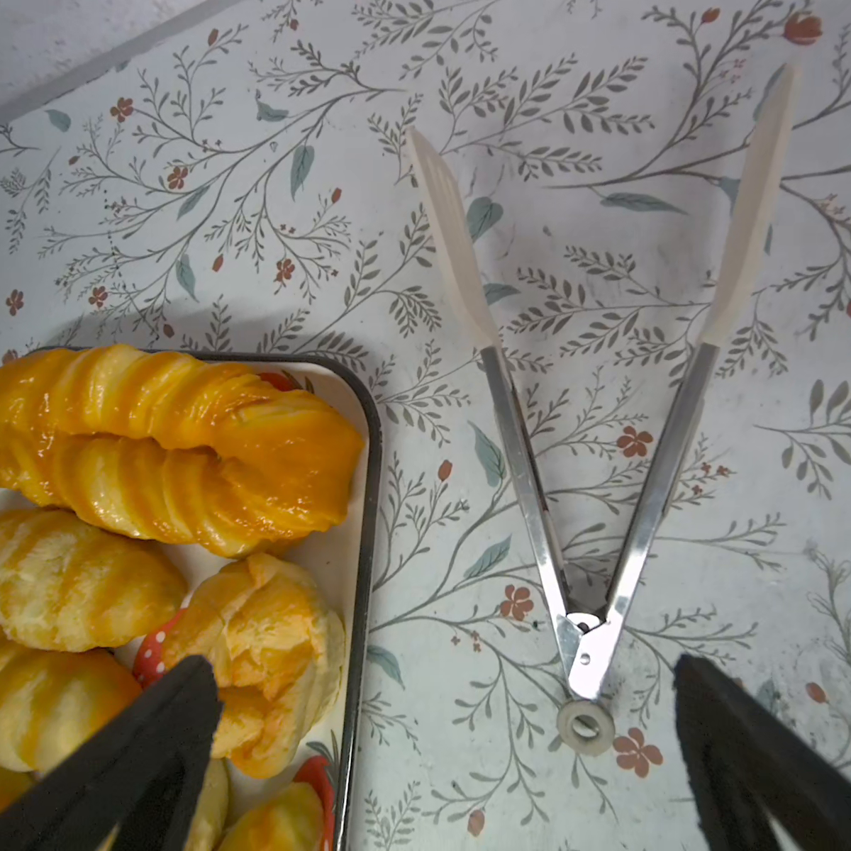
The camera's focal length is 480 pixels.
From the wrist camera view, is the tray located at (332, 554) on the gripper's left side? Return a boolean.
true
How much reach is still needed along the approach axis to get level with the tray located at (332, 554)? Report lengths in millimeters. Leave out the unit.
132
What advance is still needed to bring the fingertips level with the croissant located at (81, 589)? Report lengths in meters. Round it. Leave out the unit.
0.12
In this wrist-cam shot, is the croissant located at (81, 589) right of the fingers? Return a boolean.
false
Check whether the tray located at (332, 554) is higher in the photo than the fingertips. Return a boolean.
true
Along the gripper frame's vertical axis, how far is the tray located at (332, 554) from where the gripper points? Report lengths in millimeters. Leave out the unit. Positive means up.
-85
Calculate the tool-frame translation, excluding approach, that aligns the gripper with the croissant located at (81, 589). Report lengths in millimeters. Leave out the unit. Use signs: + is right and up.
[-188, -94]
